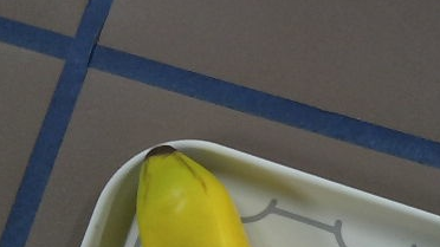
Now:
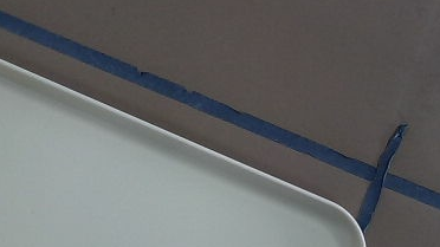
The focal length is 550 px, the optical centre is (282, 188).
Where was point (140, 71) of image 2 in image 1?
out of view
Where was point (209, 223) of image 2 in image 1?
out of view
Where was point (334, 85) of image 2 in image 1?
out of view
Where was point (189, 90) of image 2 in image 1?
out of view
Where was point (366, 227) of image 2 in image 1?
out of view
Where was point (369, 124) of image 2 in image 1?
out of view
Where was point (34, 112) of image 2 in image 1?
out of view
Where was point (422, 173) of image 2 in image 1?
out of view
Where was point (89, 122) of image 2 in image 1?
out of view
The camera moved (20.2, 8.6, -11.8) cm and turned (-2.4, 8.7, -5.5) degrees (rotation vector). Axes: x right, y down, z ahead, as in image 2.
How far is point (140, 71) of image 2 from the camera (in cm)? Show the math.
Match in image 1: out of view, so can't triangulate
Depth ≈ 34.3 cm
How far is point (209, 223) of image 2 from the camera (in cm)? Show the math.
Match in image 1: out of view, so can't triangulate
Depth ≈ 34.0 cm
